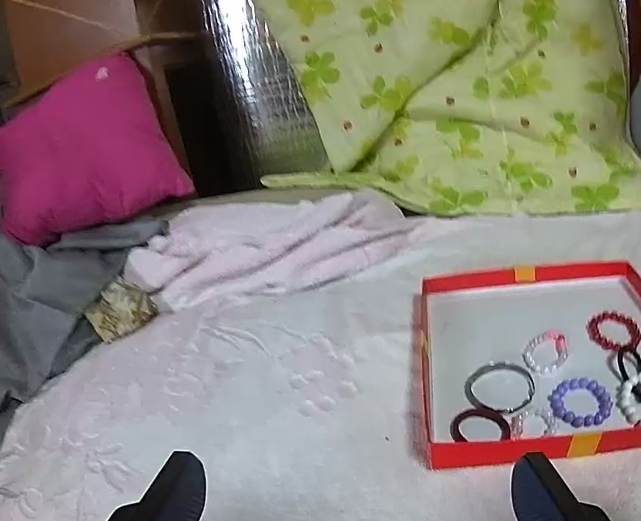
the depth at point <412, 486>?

about 34 cm

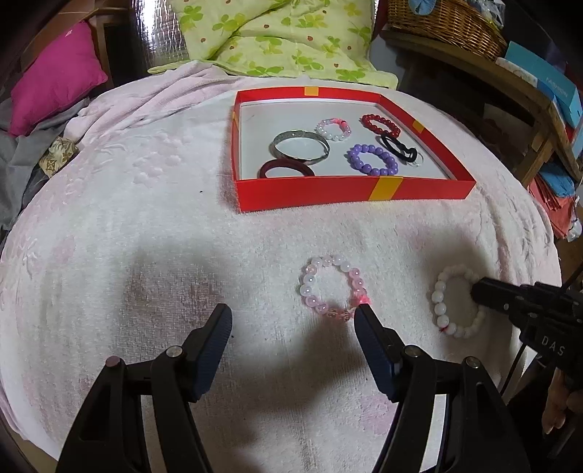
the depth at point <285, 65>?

about 52 cm

